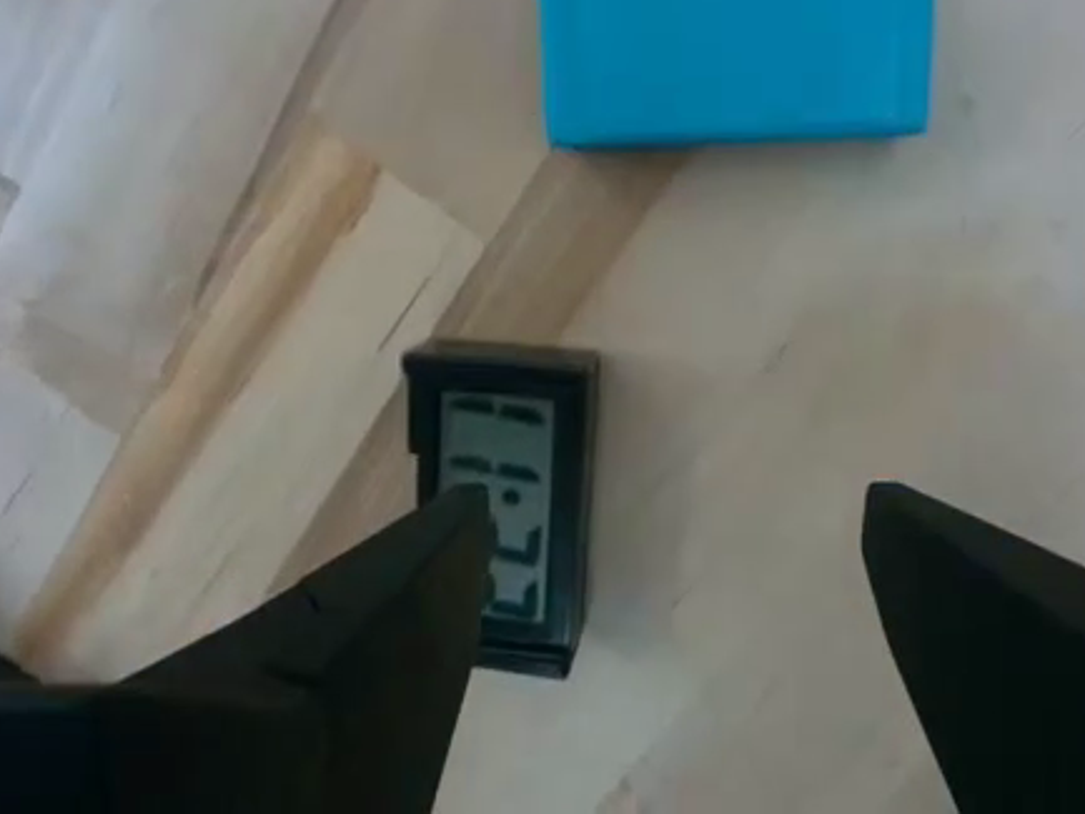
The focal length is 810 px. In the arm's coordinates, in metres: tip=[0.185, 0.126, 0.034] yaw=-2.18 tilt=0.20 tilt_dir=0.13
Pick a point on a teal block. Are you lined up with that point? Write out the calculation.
Teal block: pixel (735, 26)
Going straight down, the gripper lands at: (696, 425)
Error right in the image ~ 0.006 m
Error up in the image ~ 0.066 m
Image right, in the arm's axes = (cos(yaw), sin(yaw)) = (cos(-2.18), sin(-2.18)) = (-0.572, -0.820)
Image up, in the arm's axes = (-sin(yaw), cos(yaw)) = (0.820, -0.572)
Move = error right * image right + error up * image up = 0.006 * (-0.572, -0.820) + 0.066 * (0.820, -0.572) = (0.051, -0.043) m
Goal = tip + move = (0.185, 0.126) + (0.051, -0.043) = (0.236, 0.083) m
Length of the move = sqrt(0.051**2 + (-0.043)**2) = 0.067 m
Lined up (within 0.02 m)? 0.067 >= 0.02, so no
